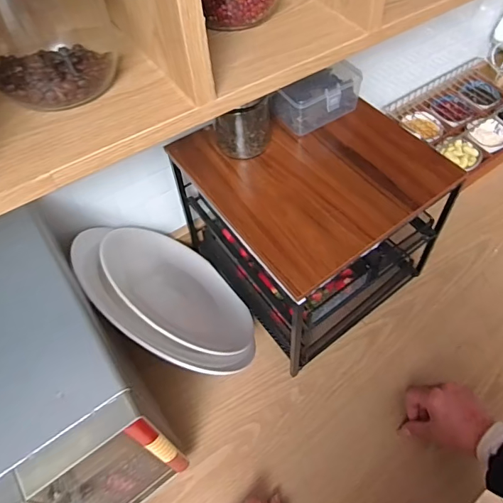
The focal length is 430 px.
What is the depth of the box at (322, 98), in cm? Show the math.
Opposite edges: (275, 117), (361, 74)
Actual size ≈ 14.2 cm
Apparent size = √((361 − 275)² + (117 − 74)²) = 96 px
Depth = focal length × actual size ÷ apparent size = 430 × 14.2 ÷ 96 = 63.6 cm
